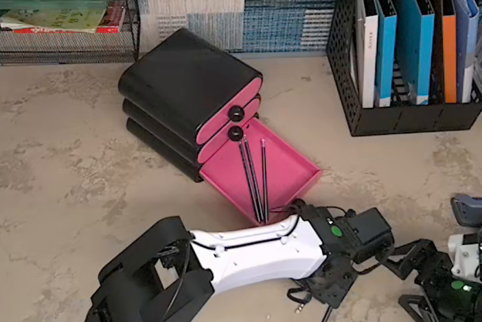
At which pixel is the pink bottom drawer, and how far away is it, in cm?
(290, 170), 101.9 cm
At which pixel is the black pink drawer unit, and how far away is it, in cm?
(201, 119), 88.6 cm
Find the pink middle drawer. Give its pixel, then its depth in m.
(218, 139), 0.948 m
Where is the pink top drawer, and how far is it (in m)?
(235, 104), 0.929 m
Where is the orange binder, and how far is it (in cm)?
(444, 40), 91.6 cm
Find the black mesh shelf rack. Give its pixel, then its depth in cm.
(87, 13), 104.3 cm
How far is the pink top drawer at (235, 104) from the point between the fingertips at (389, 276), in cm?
37.3
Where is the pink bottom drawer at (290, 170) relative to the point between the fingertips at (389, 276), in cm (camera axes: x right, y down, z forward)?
-11.7, -13.4, 22.4
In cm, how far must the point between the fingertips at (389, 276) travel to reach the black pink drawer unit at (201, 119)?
38.5
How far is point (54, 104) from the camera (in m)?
1.158
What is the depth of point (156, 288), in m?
0.550
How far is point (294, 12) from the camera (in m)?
1.186
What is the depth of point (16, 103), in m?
1.157
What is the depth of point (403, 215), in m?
0.972
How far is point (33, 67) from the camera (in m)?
1.239
